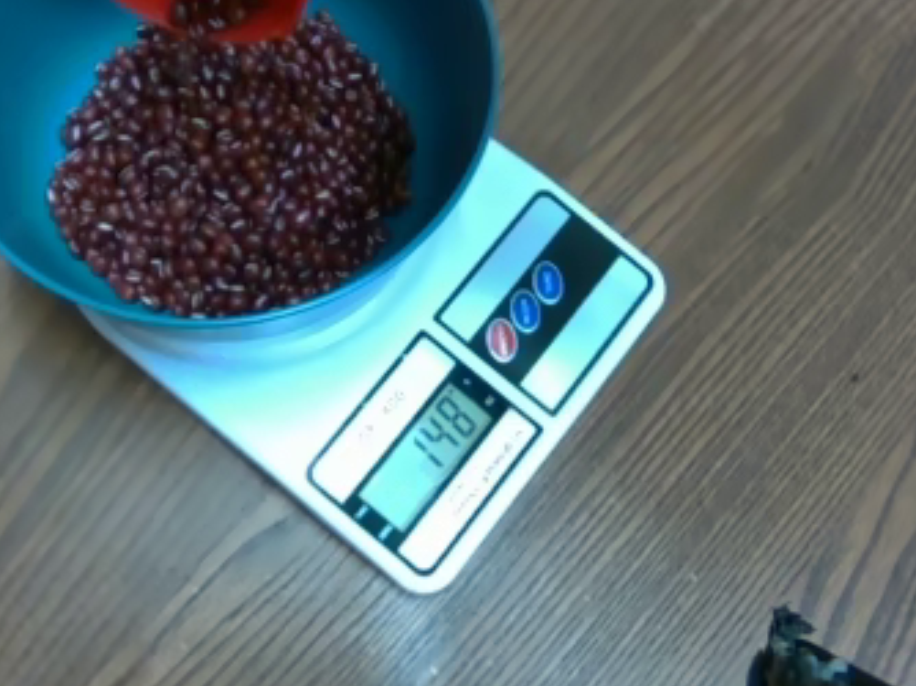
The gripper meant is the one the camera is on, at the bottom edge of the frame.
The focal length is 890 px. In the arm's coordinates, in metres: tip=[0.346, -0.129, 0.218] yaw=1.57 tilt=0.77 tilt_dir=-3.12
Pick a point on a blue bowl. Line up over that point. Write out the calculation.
Blue bowl: pixel (34, 26)
Going straight down, the gripper lands at: (342, 660)
Offset right in the picture ≈ -0.104 m
Offset up in the picture ≈ 0.200 m
Picture right, in the arm's axes = (cos(yaw), sin(yaw)) = (cos(1.57), sin(1.57)) = (0.001, 1.000)
Picture up, in the arm's axes = (-sin(yaw), cos(yaw)) = (-1.000, 0.001)
Move = offset right × picture right + offset up × picture up = -0.104 × (0.001, 1.000) + 0.200 × (-1.000, 0.001) = (-0.200, -0.104) m
Goal = tip + move = (0.346, -0.129) + (-0.200, -0.104) = (0.146, -0.233) m
Length of the move = √((-0.200)² + (-0.104)²) = 0.225 m
Lined up before moving (within 0.02 m)? 0.225 ≥ 0.02, so no
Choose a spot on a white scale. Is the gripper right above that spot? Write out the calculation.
White scale: pixel (404, 399)
Going straight down, the gripper lands at: (342, 660)
Offset right in the picture ≈ 0.021 m
Offset up in the picture ≈ 0.087 m
Picture right, in the arm's axes = (cos(yaw), sin(yaw)) = (cos(1.57), sin(1.57)) = (0.001, 1.000)
Picture up, in the arm's axes = (-sin(yaw), cos(yaw)) = (-1.000, 0.001)
Move = offset right × picture right + offset up × picture up = 0.021 × (0.001, 1.000) + 0.087 × (-1.000, 0.001) = (-0.087, 0.021) m
Goal = tip + move = (0.346, -0.129) + (-0.087, 0.021) = (0.259, -0.108) m
Length of the move = √((-0.087)² + 0.021²) = 0.089 m
Lined up (within 0.02 m)? 0.089 ≥ 0.02, so no
